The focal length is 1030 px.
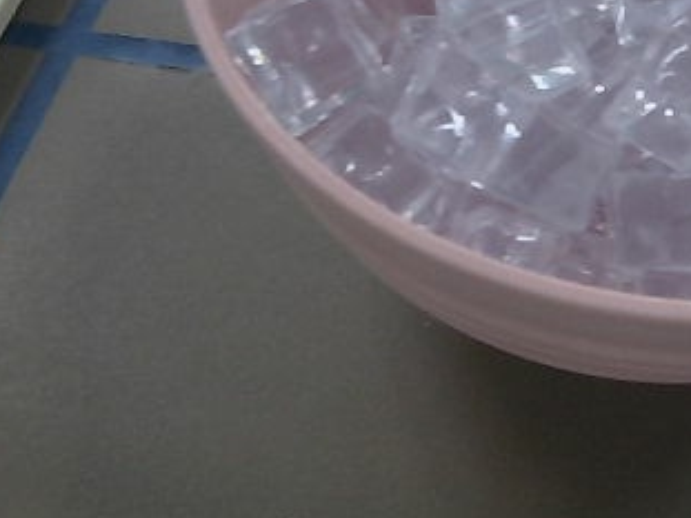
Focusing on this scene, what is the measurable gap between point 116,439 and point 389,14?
118mm

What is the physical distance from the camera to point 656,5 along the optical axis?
0.778ft

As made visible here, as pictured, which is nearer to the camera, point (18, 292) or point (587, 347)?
point (587, 347)

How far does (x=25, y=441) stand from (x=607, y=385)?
0.138 metres

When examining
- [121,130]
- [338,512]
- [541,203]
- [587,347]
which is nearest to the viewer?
[587,347]

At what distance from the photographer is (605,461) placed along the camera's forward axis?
0.773ft

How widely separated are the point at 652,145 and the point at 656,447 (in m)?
0.073

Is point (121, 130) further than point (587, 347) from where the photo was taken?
Yes

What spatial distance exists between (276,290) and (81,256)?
5.3 centimetres

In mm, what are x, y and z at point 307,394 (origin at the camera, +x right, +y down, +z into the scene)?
(-9, 32, 253)

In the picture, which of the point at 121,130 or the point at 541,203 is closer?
the point at 541,203

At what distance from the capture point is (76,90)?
31.0 cm

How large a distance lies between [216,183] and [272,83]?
8.8 cm

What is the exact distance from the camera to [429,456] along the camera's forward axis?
0.242m

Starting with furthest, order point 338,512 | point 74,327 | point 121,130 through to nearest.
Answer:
point 121,130, point 74,327, point 338,512

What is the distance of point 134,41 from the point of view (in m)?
0.318

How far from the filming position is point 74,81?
31.2 cm

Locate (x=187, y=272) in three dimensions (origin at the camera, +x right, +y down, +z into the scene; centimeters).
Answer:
(-4.0, 0.3, 27.3)

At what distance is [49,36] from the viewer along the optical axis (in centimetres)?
32.2

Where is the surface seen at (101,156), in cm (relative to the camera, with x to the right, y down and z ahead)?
(-6.7, -2.9, 29.6)

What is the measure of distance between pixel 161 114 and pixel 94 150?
21 millimetres

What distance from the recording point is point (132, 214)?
11.22 inches

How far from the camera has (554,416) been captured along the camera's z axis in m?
0.243
